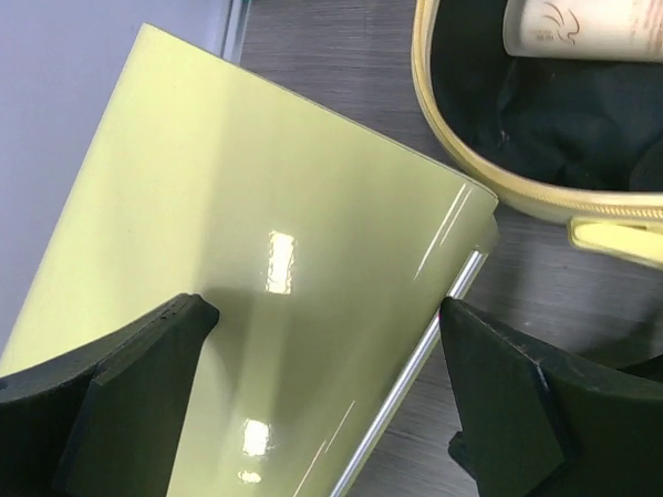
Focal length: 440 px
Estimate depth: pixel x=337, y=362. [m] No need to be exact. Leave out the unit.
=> 0.14
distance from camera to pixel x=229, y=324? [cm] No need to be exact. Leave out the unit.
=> 15
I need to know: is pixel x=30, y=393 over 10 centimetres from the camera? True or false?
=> false
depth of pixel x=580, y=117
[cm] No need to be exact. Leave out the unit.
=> 26
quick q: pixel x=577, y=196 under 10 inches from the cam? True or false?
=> true
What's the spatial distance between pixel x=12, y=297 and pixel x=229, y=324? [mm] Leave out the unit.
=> 268
